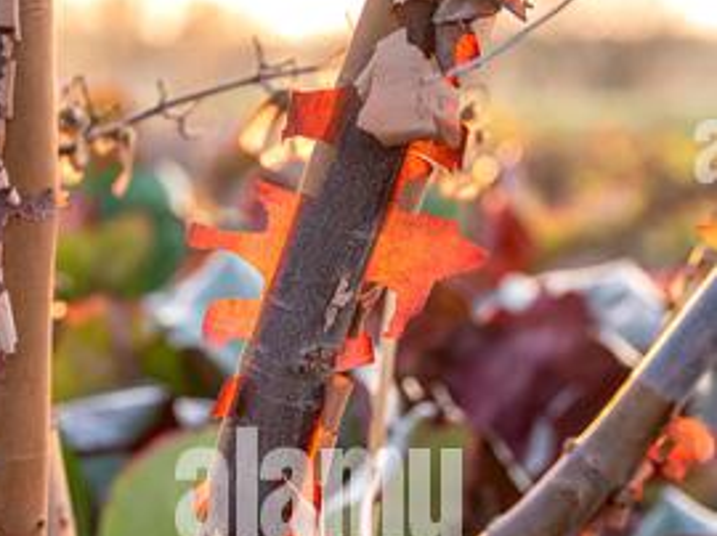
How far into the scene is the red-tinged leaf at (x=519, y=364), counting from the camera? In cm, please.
Its depth is about 208.6 centimeters.
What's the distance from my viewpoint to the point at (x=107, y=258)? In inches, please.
It's about 109.7 inches away.
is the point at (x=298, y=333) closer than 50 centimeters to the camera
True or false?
false
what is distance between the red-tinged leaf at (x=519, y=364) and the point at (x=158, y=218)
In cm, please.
Somewhere around 88.5 centimeters.
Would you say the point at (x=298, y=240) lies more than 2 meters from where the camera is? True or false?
false
